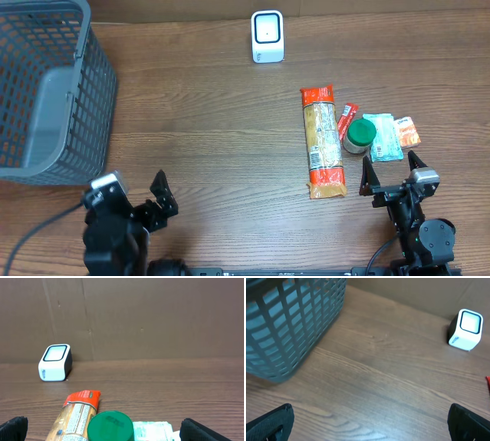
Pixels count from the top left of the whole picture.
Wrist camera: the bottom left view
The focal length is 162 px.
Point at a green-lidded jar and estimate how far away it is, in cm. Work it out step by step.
Pixel: (110, 432)
Edges: (87, 433), (134, 433)
Apparent size = 134 - 87 = 47 px
Actual size ≈ 6.2 cm
Distance = focal length · actual size / apparent size = 162 · 6.2 / 47 = 21.4 cm
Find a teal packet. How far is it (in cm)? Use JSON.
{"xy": [155, 437], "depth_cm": 26.4}
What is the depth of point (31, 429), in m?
0.346
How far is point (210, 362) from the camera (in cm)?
53.5
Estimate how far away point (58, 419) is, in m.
0.317
